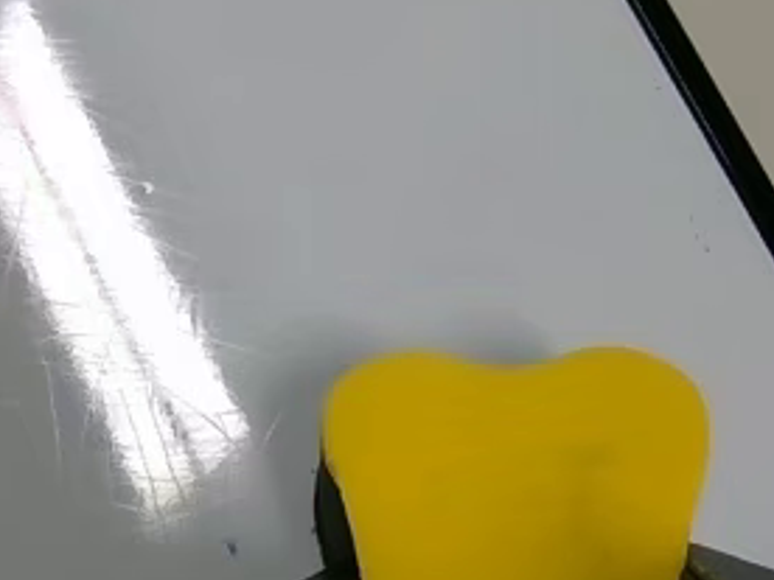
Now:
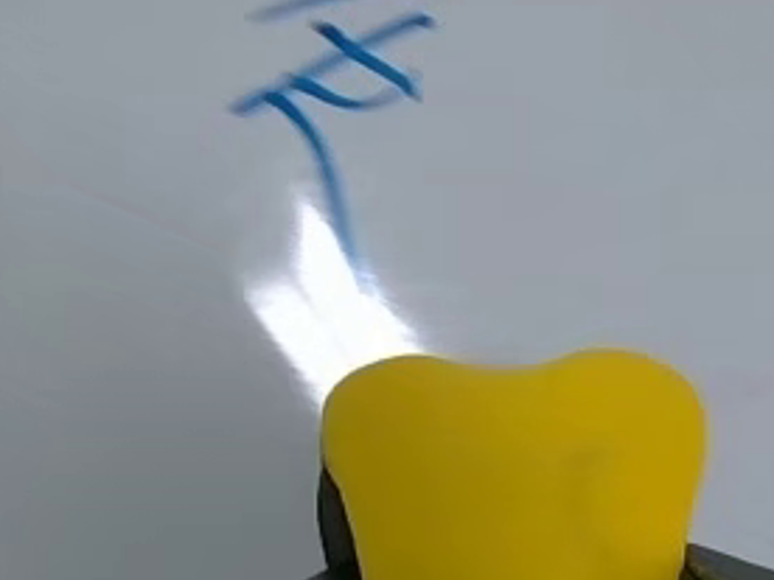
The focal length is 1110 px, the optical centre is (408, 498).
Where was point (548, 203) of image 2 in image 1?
out of view
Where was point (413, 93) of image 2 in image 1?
out of view
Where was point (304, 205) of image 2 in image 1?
out of view
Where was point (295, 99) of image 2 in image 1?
out of view
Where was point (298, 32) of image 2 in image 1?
out of view
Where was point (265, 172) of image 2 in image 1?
out of view
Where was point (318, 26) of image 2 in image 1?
out of view
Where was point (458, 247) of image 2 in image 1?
out of view
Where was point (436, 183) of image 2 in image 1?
out of view
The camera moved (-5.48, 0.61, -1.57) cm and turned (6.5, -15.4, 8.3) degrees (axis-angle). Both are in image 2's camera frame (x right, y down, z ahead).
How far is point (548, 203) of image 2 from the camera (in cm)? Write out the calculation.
In image 1: out of view, so can't triangulate
Estimated depth ~ 14.6 cm
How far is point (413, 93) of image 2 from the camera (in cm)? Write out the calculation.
In image 1: out of view, so can't triangulate
Estimated depth ~ 15.3 cm
